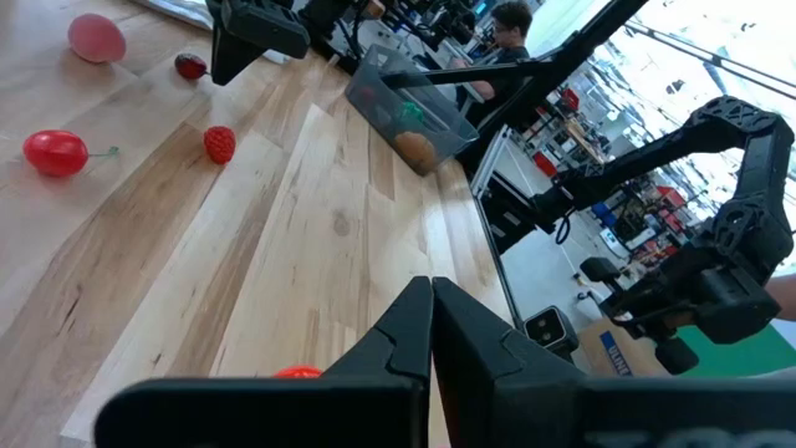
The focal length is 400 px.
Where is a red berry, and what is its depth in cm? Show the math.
Location: (219, 136)
Endpoints: (220, 126), (220, 163)
Size in pixels = 163 - 126 = 37 px
Actual size ≈ 2.8 cm
Distance = focal length · actual size / size in pixels = 400 · 2.8 / 37 = 30.3 cm
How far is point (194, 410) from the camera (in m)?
0.035
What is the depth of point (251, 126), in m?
0.378
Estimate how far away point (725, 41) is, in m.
3.858
